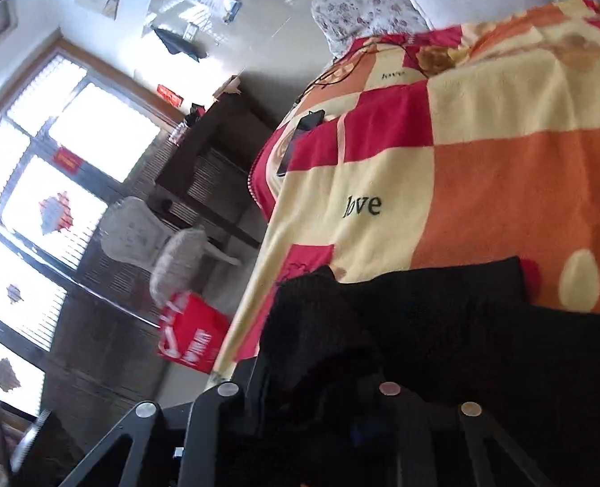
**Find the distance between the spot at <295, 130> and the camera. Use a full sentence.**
The camera sees the spot at <295, 130> at a depth of 563 mm.

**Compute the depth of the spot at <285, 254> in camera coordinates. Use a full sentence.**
From the lens, the spot at <285, 254> is about 335 mm away.

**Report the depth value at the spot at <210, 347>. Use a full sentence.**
From where the picture was taken, the spot at <210, 347> is about 1308 mm away.

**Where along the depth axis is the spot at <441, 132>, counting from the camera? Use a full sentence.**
The distance from the camera to the spot at <441, 132> comes out to 201 mm.

